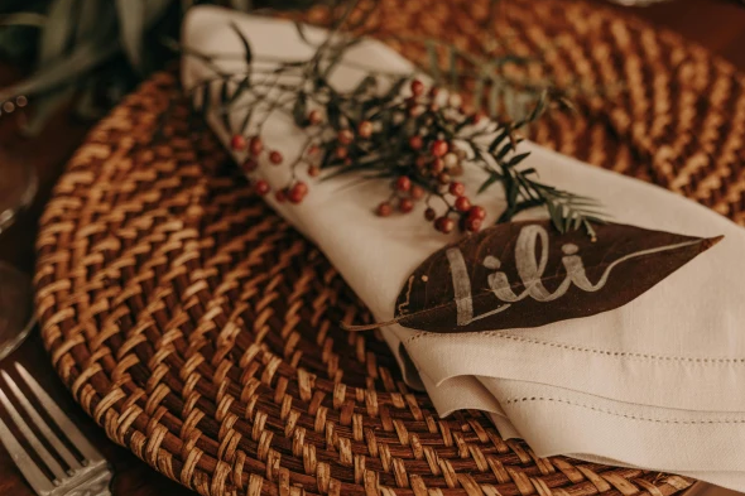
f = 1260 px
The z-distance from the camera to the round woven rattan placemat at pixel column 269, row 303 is 0.536 metres.
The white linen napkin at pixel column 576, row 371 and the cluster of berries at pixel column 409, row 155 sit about 0.123 metres from each other.
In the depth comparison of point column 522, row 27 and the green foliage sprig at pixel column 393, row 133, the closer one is the green foliage sprig at pixel column 393, row 133.
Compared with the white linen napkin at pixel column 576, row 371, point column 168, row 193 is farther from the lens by 0.100 metres.
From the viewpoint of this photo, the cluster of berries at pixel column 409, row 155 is 0.534 metres away.
